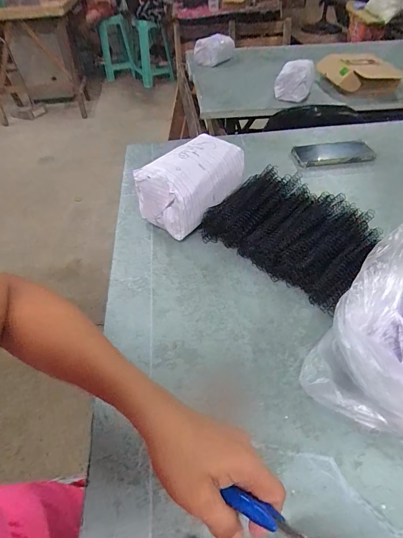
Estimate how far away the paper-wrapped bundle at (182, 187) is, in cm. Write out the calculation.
Edge pixels: (147, 221), (228, 142)
Physical size across the view: about 19.9 cm
Size in pixels = sqrt((228 - 147)^2 + (221 - 142)^2) = 113 px
Focal length: about 330 px
Depth = focal length * physical size / size in pixels = 330 * 19.9 / 113 = 58.1 cm
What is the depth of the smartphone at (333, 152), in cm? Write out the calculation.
Edge pixels: (293, 158), (373, 150)
Physical size across the view: about 18.3 cm
Size in pixels = sqrt((373 - 293)^2 + (158 - 150)^2) = 80 px
Depth = focal length * physical size / size in pixels = 330 * 18.3 / 80 = 75.5 cm
